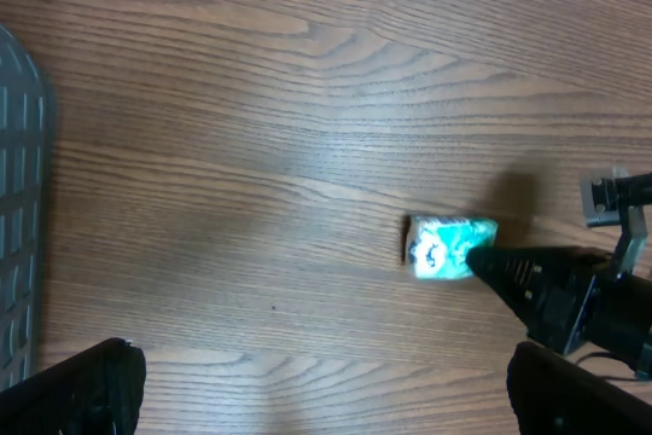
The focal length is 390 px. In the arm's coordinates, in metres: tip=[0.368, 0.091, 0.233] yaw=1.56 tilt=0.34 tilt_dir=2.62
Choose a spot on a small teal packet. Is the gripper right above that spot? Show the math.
Small teal packet: at (443, 237)
Spot straight below the gripper: (272, 211)
Offset right in the picture ≈ 0.143 m
Offset up in the picture ≈ -0.020 m
Picture right, in the arm's axes = (cos(yaw), sin(yaw)) = (cos(1.56), sin(1.56)) = (0.011, 1.000)
Picture up, in the arm's axes = (-sin(yaw), cos(yaw)) = (-1.000, 0.011)
Move = offset right × picture right + offset up × picture up = 0.143 × (0.011, 1.000) + (-0.020) × (-1.000, 0.011) = (0.022, 0.143) m
Goal = tip + move = (0.368, 0.091) + (0.022, 0.143) = (0.390, 0.234) m
Length of the move = √(0.022² + 0.143²) = 0.145 m
Lined up (within 0.02 m)? 0.145 ≥ 0.02, so no
